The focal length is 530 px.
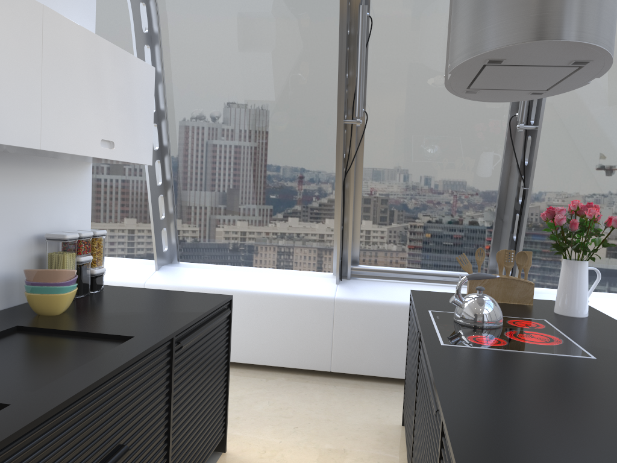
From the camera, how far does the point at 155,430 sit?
196 centimetres

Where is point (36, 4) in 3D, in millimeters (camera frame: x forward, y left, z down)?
(1865, 950, -792)

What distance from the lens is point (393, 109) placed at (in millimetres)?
4053

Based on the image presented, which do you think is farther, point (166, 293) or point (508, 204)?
point (508, 204)

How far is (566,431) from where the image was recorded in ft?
4.33

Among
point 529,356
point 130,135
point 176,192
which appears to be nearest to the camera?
point 529,356

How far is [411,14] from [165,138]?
7.05ft

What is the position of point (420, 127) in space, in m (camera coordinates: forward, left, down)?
(4.07, -0.85, -0.79)

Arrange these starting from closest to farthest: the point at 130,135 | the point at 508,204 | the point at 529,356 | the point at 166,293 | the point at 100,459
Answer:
the point at 100,459 < the point at 529,356 < the point at 130,135 < the point at 166,293 < the point at 508,204

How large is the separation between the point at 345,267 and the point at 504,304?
1.75 meters

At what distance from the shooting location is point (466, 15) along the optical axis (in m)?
2.02

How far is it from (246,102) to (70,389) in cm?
313

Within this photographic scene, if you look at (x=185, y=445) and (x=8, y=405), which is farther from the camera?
(x=185, y=445)

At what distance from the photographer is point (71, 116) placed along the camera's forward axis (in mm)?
2109

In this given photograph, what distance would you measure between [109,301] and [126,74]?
1.07 m

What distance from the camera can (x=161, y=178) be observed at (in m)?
4.47

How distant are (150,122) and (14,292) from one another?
1.06 metres

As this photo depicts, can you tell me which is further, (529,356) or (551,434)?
(529,356)

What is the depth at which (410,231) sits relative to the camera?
4.36m

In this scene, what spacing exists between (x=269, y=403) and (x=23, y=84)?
2.51 meters

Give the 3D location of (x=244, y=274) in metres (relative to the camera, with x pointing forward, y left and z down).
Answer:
(4.44, 0.53, 0.36)

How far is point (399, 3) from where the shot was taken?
3.78 meters

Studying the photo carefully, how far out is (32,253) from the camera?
245cm
